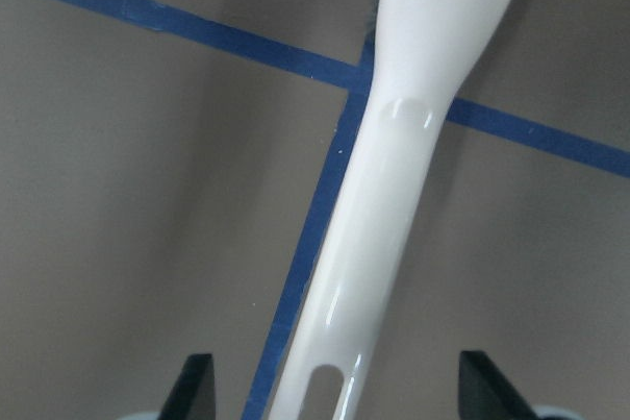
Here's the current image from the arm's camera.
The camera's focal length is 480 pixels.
Move the end effector until it points at the white brush handle at (380, 226) — how far in each direction, sideways and vertical? Roughly is fine.
0 in right and 2 in up.
